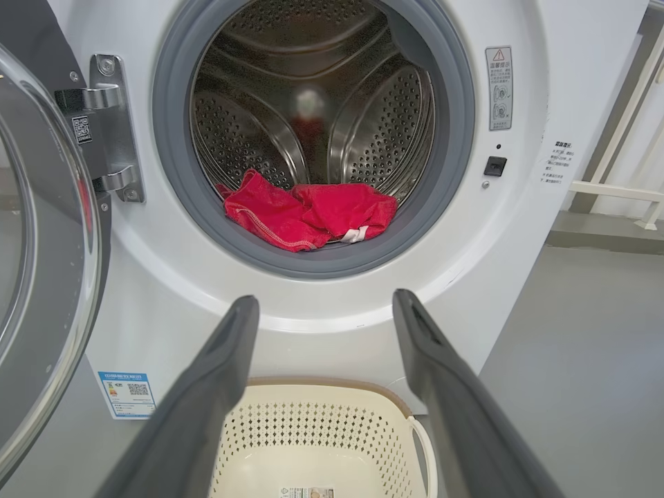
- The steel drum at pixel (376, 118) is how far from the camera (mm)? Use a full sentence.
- The picture puts the steel drum at pixel (376, 118) at a depth of 653 mm.
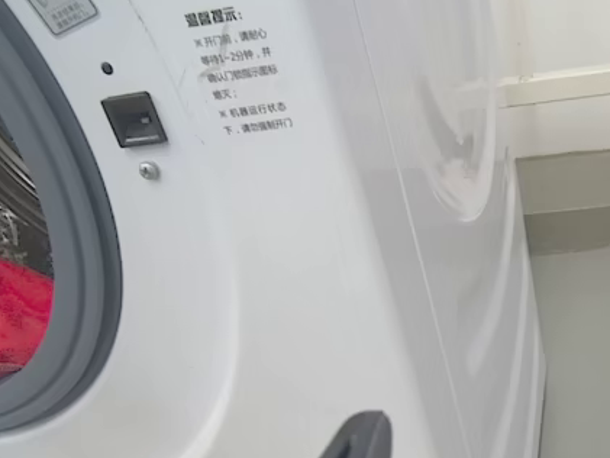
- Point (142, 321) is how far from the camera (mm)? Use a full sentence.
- The picture puts point (142, 321) at a depth of 390 mm.
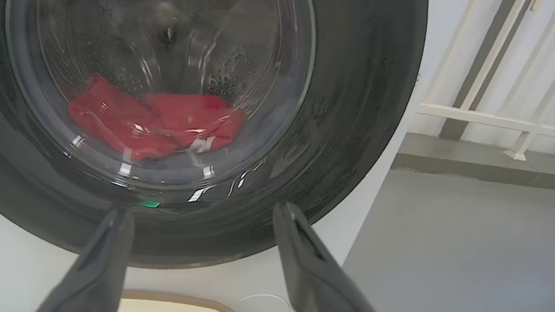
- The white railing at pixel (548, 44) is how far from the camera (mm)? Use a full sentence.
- The picture puts the white railing at pixel (548, 44) at a depth of 1367 mm.
